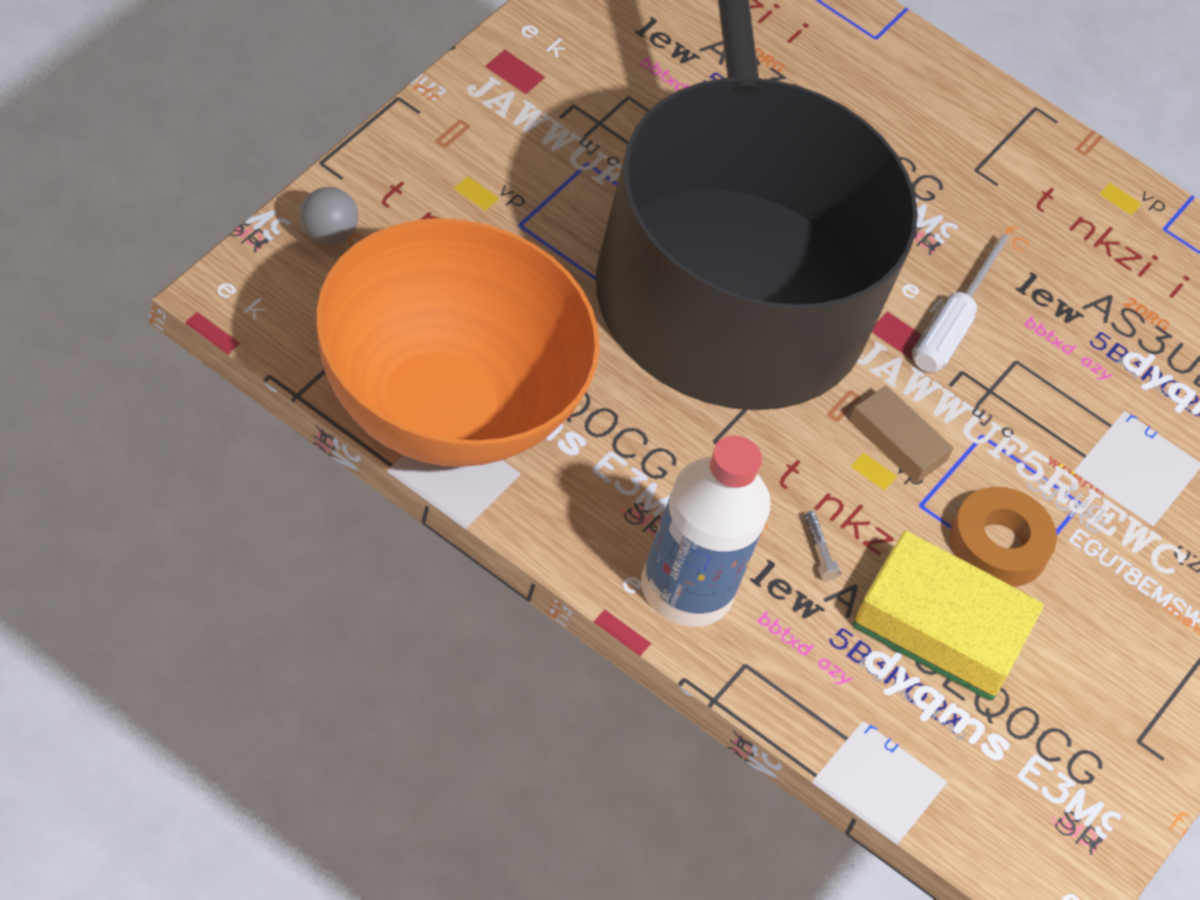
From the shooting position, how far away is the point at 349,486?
9.023 ft

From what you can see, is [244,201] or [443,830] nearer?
[443,830]

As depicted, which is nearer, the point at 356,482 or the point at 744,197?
the point at 744,197

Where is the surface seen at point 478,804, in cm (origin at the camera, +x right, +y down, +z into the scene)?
(-10.0, 29.3, 258.7)

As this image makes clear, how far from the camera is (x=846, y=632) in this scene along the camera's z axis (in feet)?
6.613

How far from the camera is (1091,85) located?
3.224 metres

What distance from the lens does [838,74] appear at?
7.580ft

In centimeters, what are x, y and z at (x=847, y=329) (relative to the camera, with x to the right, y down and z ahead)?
(16.3, -7.9, 206.4)

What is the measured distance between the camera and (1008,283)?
222.0cm

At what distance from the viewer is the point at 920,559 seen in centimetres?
201.8

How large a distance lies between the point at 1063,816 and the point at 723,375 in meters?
0.367

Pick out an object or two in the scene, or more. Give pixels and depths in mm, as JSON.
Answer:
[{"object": "bolt", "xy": [827, 564], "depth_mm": 2029}]

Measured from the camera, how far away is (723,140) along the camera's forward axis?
217.3 cm

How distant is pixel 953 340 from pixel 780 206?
0.163 m

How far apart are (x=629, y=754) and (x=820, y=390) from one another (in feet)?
2.017

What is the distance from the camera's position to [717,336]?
204.7 centimetres

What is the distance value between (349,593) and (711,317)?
2.430ft
